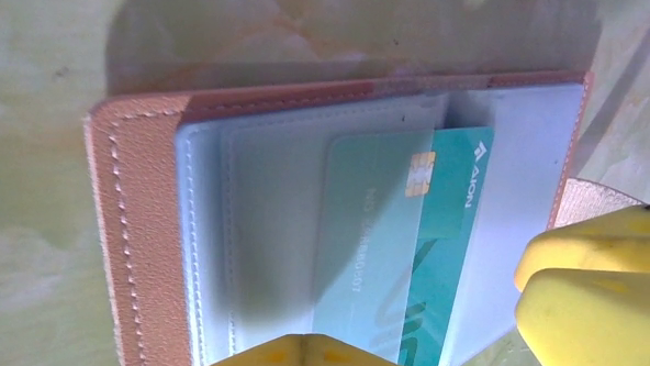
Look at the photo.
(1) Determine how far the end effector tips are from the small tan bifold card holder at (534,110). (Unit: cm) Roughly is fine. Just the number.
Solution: 10
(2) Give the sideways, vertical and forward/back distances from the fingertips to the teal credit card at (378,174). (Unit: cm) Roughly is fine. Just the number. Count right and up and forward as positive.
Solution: [2, 3, 2]
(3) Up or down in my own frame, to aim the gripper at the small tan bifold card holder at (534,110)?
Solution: up
